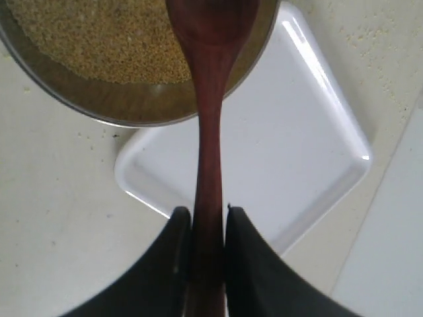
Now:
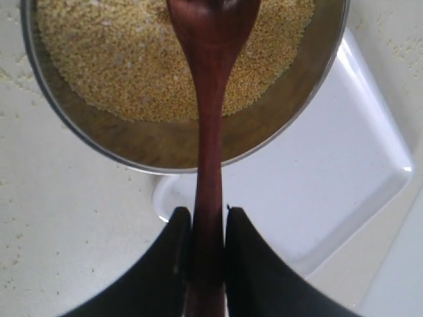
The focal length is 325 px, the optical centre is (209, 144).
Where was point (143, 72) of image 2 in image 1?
[97, 28]
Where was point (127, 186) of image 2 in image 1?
[89, 155]
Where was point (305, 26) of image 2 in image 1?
out of view
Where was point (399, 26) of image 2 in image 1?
[349, 15]
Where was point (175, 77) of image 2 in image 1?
[129, 38]
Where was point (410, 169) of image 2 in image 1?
[368, 158]
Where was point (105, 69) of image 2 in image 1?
[58, 19]
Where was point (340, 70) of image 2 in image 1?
[295, 53]
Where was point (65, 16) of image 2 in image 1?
out of view
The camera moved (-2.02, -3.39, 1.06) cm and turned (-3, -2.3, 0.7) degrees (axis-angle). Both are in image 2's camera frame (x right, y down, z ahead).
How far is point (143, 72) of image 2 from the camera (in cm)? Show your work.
In image 1: (97, 28)
Lens distortion: small
Without the rotation = (97, 28) rotated by (3, 2.3, -0.7) degrees = (108, 11)
Disparity in y = 11 - 72 = -61 px
Pixels from centre = 11 - 144 = -133 px
Depth = (focal length × move down - pixels from centre × move ahead) / disparity = (325 × (-3.39) - (-133) × 1.06) / (-61) = (-1101.75 - (-140.98)) / (-61) = -960.77 / (-61) = 15.8 cm
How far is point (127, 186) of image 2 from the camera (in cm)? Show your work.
In image 1: (89, 155)
Lens distortion: small
Without the rotation = (89, 155) rotated by (3, 2.3, -0.7) degrees = (104, 139)
Disparity in y = 139 - 186 = -47 px
Pixels from centre = 139 - 144 = -5 px
Depth = (focal length × move down - pixels from centre × move ahead) / disparity = (325 × (-3.39) - (-5) × 1.06) / (-47) = (-1101.75 - (-5.3)) / (-47) = -1096.45 / (-47) = 23.3 cm
